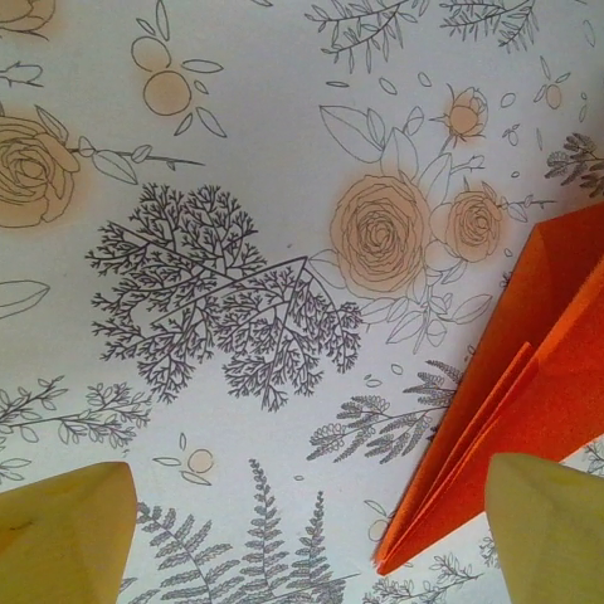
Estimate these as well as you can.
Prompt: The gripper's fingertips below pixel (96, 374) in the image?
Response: yes

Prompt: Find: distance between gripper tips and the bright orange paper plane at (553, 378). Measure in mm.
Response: 144

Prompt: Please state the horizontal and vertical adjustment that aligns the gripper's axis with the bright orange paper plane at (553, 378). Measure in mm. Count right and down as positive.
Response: [99, 41]

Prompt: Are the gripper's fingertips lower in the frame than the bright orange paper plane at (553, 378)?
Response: yes

